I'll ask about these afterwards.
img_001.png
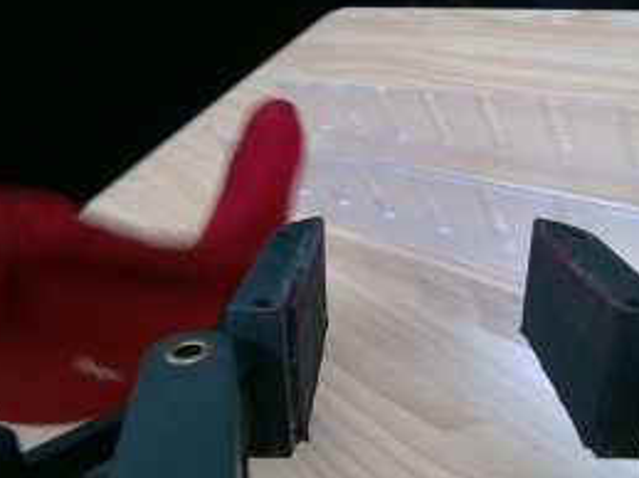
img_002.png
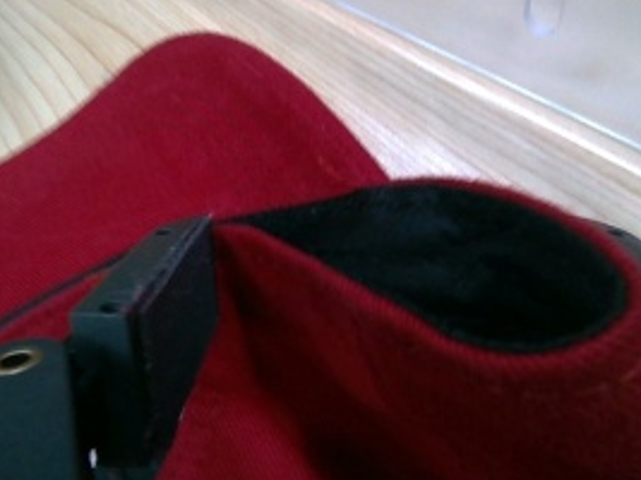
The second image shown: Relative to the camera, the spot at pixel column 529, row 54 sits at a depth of 15.2 centimetres.
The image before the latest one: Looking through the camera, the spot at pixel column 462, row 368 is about 25.1 centimetres away.
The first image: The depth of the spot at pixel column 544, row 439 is 21.1 centimetres.
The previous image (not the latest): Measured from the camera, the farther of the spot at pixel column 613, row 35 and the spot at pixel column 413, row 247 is the spot at pixel column 613, row 35.
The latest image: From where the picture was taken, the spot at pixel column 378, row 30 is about 19.0 centimetres away.
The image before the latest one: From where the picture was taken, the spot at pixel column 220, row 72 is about 105.5 centimetres away.
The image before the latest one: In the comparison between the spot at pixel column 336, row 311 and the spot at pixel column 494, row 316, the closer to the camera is the spot at pixel column 494, row 316.
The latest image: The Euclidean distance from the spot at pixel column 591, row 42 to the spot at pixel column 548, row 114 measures 3.0 centimetres.
